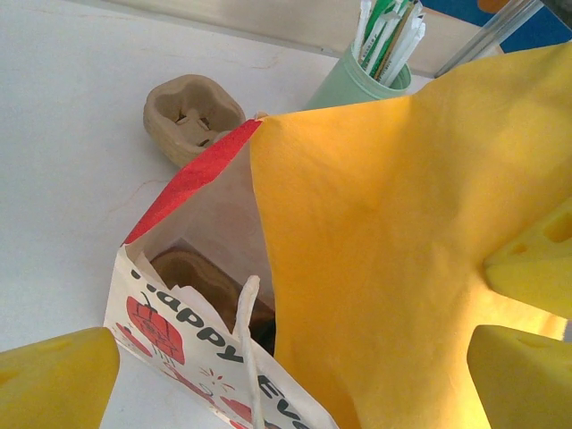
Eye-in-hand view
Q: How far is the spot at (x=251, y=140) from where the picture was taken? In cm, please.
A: 21.0 cm.
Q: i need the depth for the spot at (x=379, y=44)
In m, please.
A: 0.494 m.
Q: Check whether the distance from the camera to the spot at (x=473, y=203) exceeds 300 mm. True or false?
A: False.
